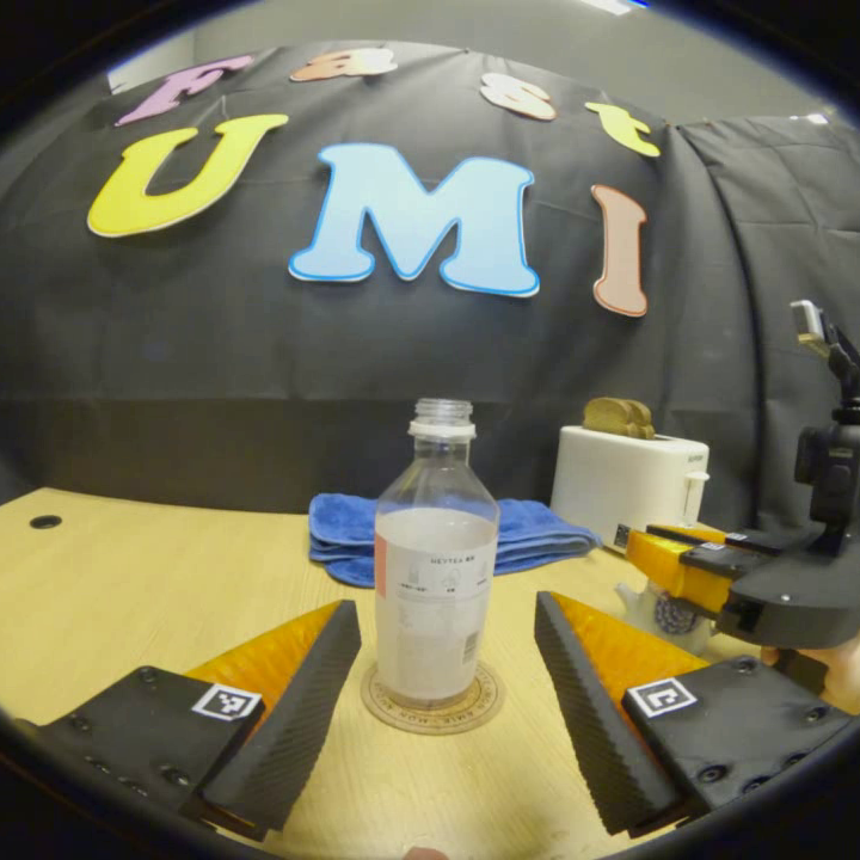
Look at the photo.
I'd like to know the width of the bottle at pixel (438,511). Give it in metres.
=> 0.057 m or so.
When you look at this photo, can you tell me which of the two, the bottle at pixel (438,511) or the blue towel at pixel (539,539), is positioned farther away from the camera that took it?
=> The blue towel, it's more distant.
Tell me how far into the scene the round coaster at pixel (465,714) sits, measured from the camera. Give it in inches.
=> Around 6.9 in.
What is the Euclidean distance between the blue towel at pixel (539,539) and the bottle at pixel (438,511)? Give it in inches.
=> Just about 12.2 in.
